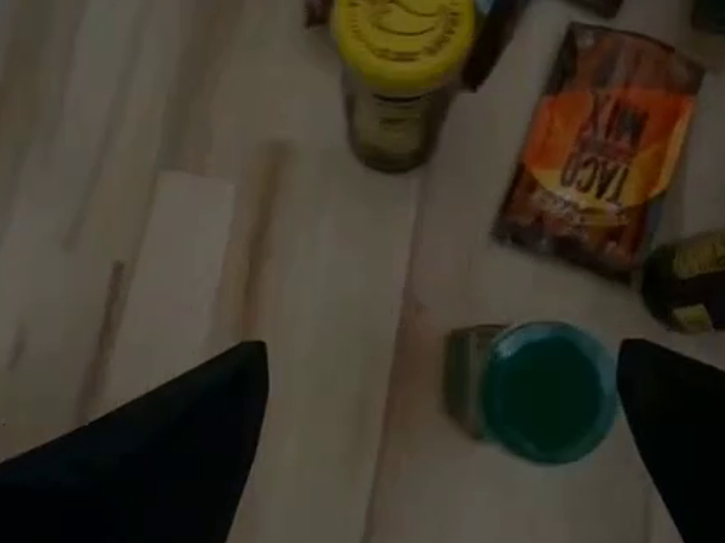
- Compute the depth of the green-lidded jar at pixel 547,393 in camera coordinates. Report lengths in inches.
- About 7 inches.
- Is the taco-mix packet at pixel 601,147 less than 25 inches from the camera? Reply YES or NO.
- YES.
- Find the distance between the point at 191,242 and the camera. Report lengths in inches.
- About 11 inches.
- From the camera, how far is the point at 38,151, in inches?
- About 12 inches.
- What's the length of the vector from the taco-mix packet at pixel 601,147 to the green-lidded jar at pixel 547,393, in inches?
- About 6 inches.
- For this image, determine the depth of the point at 464,106. Report lengths in inches.
- About 12 inches.
